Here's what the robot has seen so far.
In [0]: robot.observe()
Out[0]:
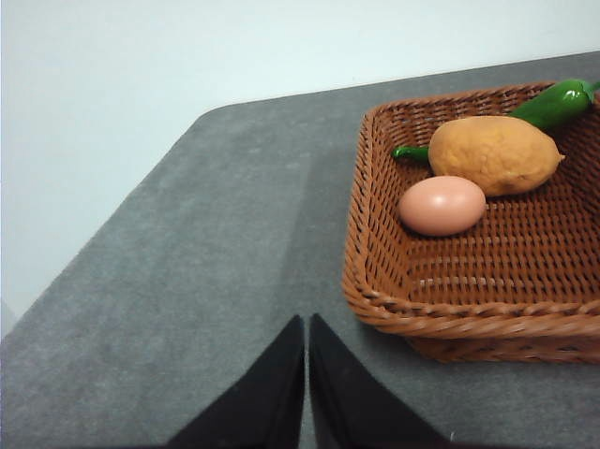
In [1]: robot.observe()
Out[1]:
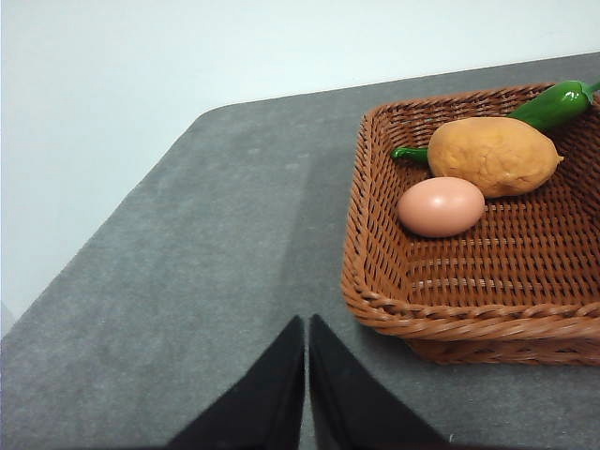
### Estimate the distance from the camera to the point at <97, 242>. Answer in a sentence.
In this image, the depth of the point at <97, 242> is roughly 418 mm.

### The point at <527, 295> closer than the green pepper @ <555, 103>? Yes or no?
yes

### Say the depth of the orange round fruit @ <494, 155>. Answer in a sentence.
The distance from the camera to the orange round fruit @ <494, 155> is 307 mm.

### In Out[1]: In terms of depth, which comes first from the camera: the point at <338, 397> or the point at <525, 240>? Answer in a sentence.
In the depth comparison of the point at <338, 397> and the point at <525, 240>, the closer one is the point at <338, 397>.

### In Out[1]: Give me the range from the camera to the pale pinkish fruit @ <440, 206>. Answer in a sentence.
The z-distance from the camera to the pale pinkish fruit @ <440, 206> is 292 mm.

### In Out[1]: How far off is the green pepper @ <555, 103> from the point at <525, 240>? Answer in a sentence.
A string stretched from the point at <525, 240> to the green pepper @ <555, 103> would measure 127 mm.

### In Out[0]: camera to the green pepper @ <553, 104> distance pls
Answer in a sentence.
The green pepper @ <553, 104> appears at a camera distance of 344 mm.

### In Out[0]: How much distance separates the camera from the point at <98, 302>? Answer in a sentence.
In camera coordinates, the point at <98, 302> has a depth of 339 mm.

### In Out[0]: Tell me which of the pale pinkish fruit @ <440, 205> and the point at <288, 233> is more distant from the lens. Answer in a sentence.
In terms of distance to the camera, between the pale pinkish fruit @ <440, 205> and the point at <288, 233> the larger belongs to the point at <288, 233>.

